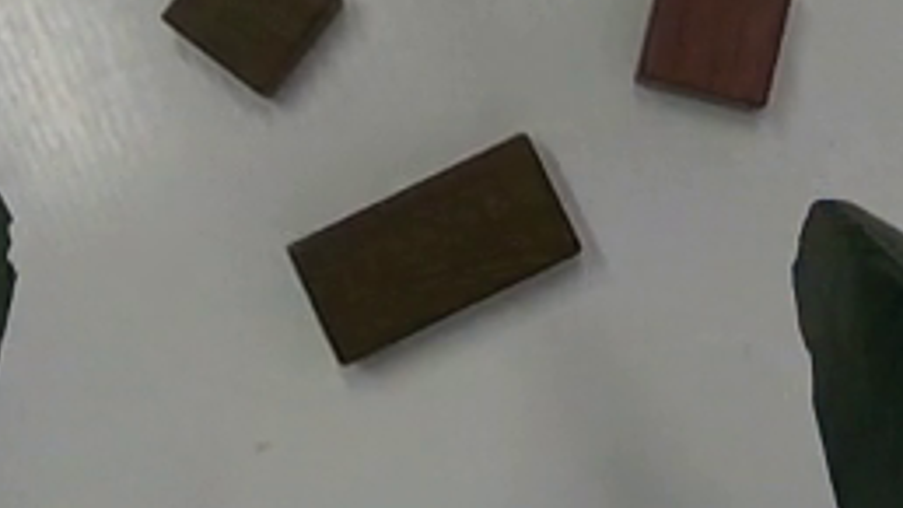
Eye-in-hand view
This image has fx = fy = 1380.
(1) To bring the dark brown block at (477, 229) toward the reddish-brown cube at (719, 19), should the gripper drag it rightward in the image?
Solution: Yes
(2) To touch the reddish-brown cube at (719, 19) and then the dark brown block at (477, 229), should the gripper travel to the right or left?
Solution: Left
